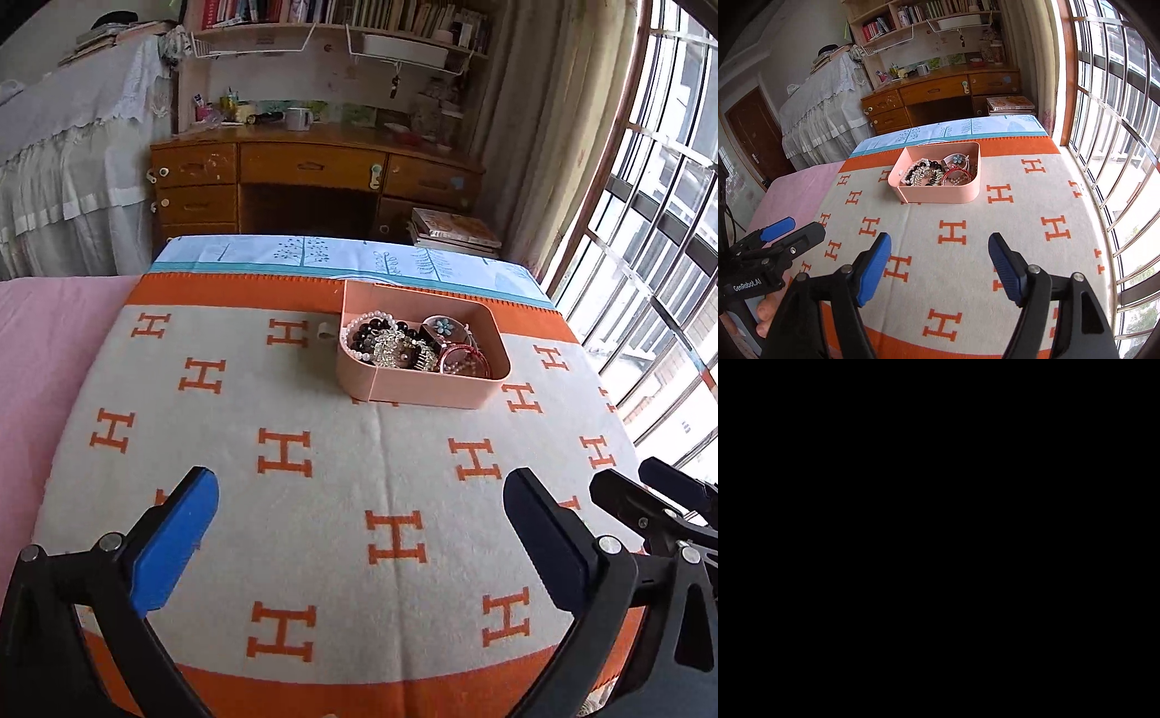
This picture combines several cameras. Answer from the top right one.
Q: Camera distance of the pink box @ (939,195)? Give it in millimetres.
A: Looks like 301 mm.
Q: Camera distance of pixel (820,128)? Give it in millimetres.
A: Looks like 1243 mm.
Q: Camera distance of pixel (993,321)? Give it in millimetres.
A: Looks like 163 mm.
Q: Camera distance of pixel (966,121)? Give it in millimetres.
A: Looks like 517 mm.
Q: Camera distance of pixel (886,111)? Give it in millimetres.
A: Looks like 1179 mm.
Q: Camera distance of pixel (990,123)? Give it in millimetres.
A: Looks like 476 mm.
